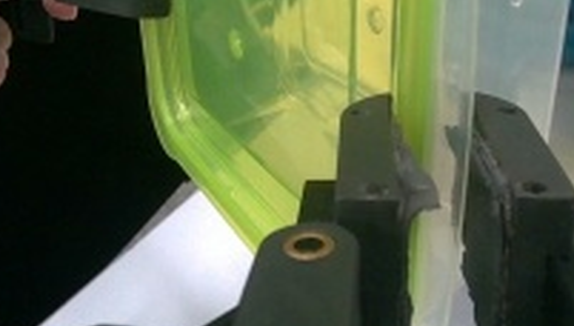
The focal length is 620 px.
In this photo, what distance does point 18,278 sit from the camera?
4.326ft

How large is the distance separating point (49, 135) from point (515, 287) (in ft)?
4.066

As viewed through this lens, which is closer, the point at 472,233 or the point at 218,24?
the point at 472,233

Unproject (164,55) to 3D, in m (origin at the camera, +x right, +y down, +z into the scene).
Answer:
(-0.044, -0.040, 0.235)

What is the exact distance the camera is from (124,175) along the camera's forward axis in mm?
1351

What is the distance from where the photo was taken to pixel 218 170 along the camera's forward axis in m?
0.222

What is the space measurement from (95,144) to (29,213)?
0.567 ft

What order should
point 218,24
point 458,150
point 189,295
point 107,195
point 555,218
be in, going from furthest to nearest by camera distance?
point 107,195 → point 189,295 → point 218,24 → point 458,150 → point 555,218

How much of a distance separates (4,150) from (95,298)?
0.679 metres

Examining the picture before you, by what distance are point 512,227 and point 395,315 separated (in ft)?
0.059

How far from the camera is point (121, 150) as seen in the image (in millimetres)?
1319

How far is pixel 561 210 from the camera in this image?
0.229ft

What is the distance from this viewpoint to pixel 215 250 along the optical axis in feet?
1.902

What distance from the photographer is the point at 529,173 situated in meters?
0.075

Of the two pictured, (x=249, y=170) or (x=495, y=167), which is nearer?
(x=495, y=167)

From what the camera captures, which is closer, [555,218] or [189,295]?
[555,218]

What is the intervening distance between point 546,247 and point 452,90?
2.9 cm

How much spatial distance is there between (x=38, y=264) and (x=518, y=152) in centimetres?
136.3

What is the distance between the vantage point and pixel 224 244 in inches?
22.84

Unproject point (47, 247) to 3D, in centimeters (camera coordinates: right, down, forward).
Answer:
(-46.5, 16.2, 132.1)

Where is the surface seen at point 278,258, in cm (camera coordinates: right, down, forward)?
(-0.1, 1.0, 6.9)

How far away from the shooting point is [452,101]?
9.0 centimetres

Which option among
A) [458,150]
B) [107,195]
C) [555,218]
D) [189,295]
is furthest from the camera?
[107,195]
